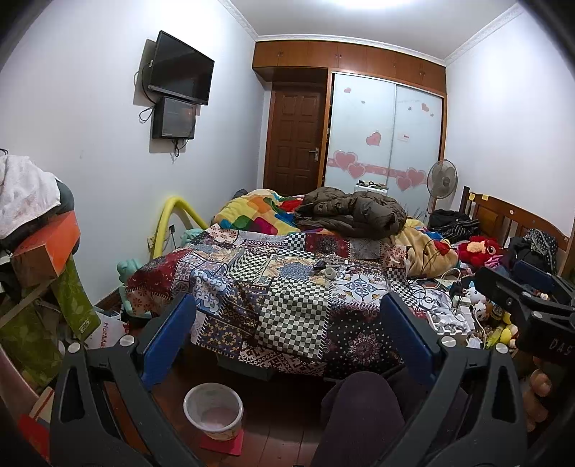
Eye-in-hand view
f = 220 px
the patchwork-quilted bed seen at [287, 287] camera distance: 66cm.
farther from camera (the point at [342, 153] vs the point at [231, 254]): The point at [342, 153].
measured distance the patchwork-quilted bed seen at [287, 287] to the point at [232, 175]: 211cm.
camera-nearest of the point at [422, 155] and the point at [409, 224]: The point at [409, 224].
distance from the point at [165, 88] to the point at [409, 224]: 189cm.
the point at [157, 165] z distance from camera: 129cm.
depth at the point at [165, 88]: 102cm.
